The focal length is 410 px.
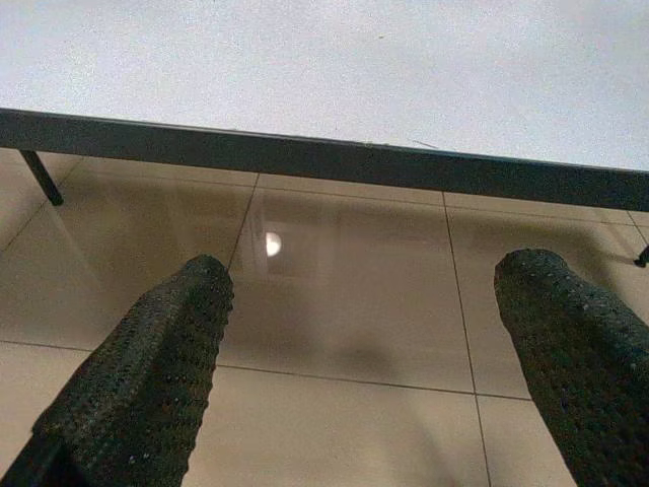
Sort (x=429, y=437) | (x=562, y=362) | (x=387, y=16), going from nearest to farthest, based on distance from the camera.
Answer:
1. (x=562, y=362)
2. (x=387, y=16)
3. (x=429, y=437)

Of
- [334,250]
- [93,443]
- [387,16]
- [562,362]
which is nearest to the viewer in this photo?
[93,443]

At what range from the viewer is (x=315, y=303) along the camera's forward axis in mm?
949

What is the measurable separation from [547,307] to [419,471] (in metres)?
0.768

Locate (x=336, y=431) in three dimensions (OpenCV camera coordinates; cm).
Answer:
(1.5, 34.9, 76.5)

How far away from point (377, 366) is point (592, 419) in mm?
826

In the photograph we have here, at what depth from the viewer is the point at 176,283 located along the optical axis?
8.0 cm

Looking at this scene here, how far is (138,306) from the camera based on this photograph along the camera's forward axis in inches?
2.87

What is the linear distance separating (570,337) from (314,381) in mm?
801

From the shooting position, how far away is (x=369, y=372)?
2.770ft

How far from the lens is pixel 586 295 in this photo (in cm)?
7.3

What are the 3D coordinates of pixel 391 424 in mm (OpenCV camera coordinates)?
(120, 342, 780)

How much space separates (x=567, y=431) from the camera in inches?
2.82

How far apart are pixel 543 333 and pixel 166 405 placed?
69 mm

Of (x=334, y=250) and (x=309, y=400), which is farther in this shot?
(x=334, y=250)

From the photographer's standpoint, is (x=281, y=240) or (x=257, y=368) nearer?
(x=257, y=368)

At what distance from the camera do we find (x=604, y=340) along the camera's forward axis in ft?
0.210

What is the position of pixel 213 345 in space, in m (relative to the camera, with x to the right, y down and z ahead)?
(-0.024, 0.022, 0.087)

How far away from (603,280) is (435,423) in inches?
24.77

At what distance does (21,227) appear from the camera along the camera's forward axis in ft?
3.461

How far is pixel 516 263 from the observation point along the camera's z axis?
0.293 ft

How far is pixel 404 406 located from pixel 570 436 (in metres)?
0.794

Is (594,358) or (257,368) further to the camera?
(257,368)
